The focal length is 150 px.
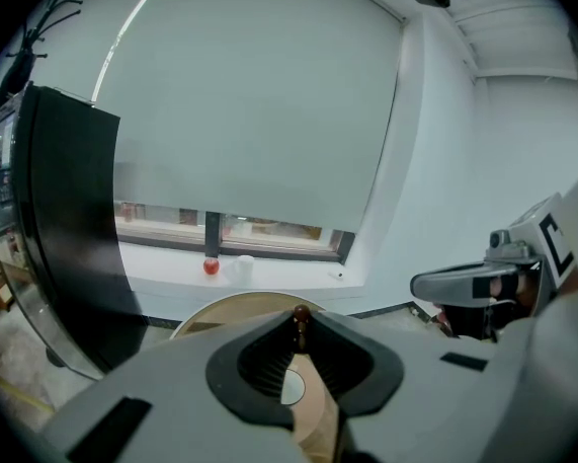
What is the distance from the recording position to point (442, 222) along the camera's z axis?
36.36 inches

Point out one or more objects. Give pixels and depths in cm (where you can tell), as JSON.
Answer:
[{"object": "tall black panel", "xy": [75, 223]}, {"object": "small white pot", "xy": [244, 266], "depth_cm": 72.5}, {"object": "spoon", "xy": [302, 317], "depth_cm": 10.1}, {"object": "white window sill", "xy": [280, 274]}]

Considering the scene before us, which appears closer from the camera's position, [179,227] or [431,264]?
[179,227]

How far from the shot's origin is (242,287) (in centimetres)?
68.8

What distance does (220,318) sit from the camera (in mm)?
484

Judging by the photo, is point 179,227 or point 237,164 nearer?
point 237,164

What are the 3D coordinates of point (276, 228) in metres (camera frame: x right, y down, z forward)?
(-0.088, -0.022, 1.099)

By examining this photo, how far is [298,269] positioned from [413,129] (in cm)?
110.2

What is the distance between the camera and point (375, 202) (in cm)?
88.9

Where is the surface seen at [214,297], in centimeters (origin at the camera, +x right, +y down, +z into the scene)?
(-36.1, 30.9, 66.0)

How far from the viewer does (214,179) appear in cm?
67.7

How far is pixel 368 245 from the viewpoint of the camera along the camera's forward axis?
35.51 inches

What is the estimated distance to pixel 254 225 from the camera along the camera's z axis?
1.051 m

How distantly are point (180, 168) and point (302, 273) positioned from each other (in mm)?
858

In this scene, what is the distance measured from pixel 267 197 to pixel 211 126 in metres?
0.431

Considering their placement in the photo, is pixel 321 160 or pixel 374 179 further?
pixel 374 179

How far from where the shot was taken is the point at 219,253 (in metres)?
0.880

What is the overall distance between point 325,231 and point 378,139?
75.8 centimetres
